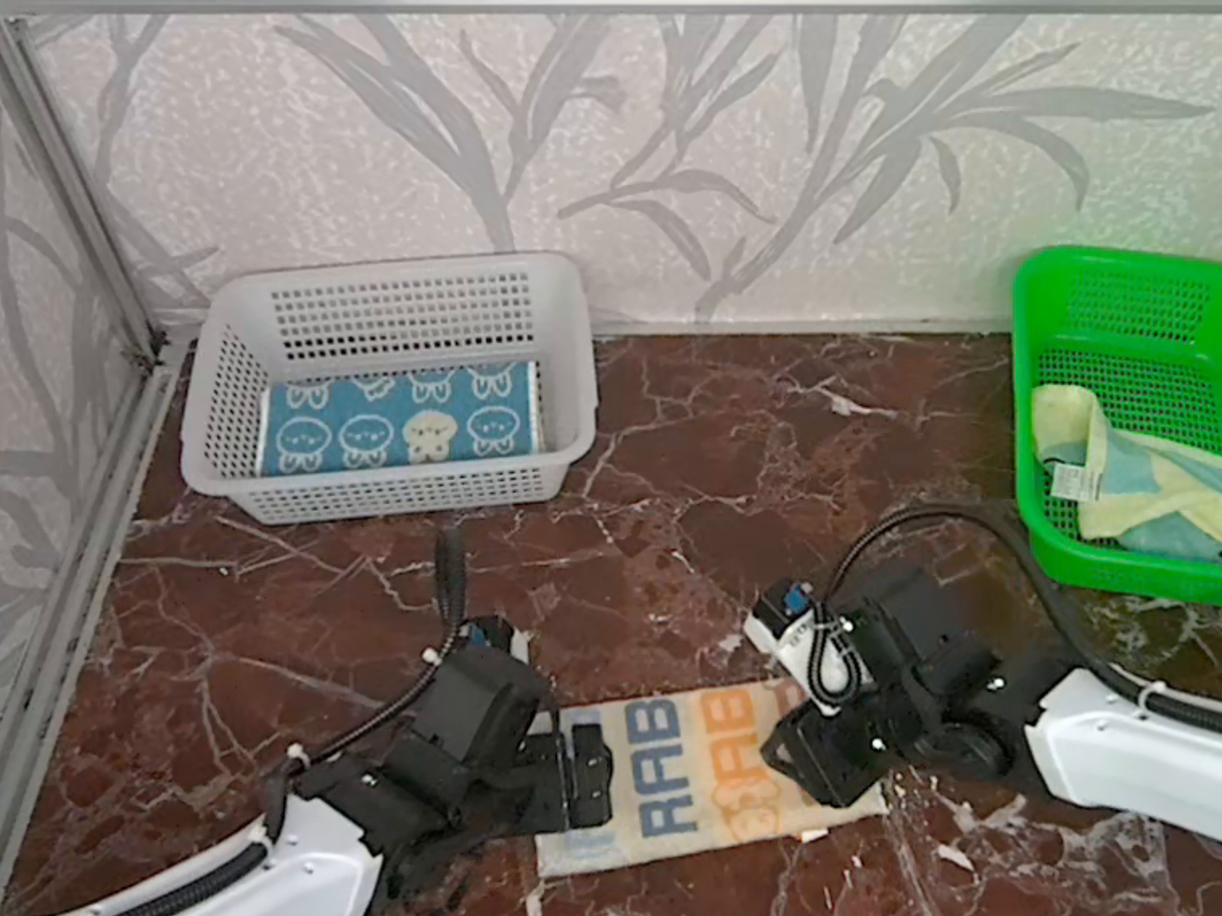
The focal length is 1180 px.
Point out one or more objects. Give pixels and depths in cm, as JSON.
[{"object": "blue bunny pattern towel", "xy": [432, 414], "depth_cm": 114.6}, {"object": "white plastic perforated basket", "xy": [464, 382], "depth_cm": 117.1}]
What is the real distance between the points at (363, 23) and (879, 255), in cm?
55.0
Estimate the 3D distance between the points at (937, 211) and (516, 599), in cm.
55.9
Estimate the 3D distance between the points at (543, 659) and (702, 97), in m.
0.521
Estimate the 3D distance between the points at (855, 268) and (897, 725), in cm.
60.6
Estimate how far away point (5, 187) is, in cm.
103.8
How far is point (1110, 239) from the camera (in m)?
1.211
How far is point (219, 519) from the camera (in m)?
1.092
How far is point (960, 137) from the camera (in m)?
1.119
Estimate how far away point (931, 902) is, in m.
0.868
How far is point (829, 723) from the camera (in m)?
0.799
